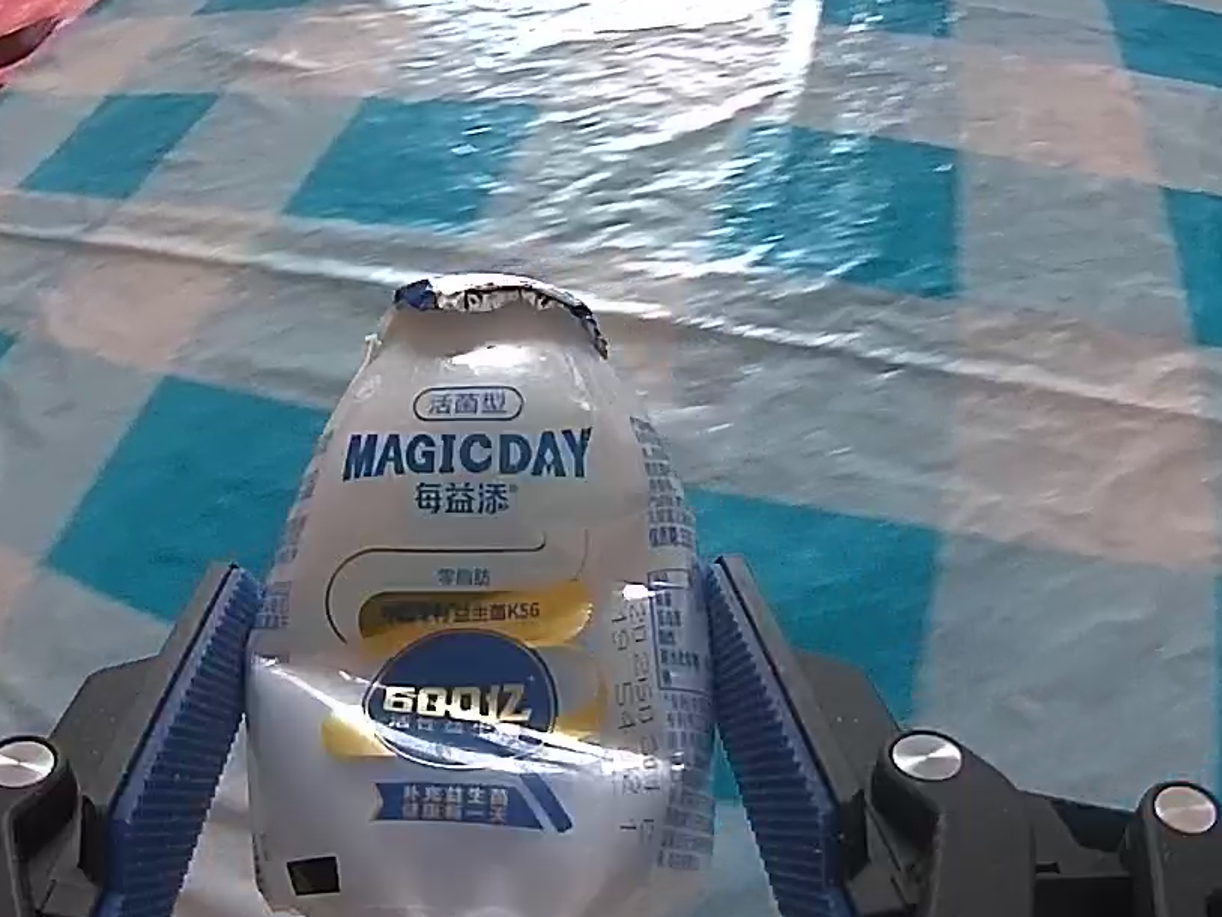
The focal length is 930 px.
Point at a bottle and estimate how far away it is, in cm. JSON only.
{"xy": [475, 678], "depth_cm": 10.2}
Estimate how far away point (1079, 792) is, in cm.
11.1
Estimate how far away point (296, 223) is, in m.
0.239
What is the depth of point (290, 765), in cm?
9.8
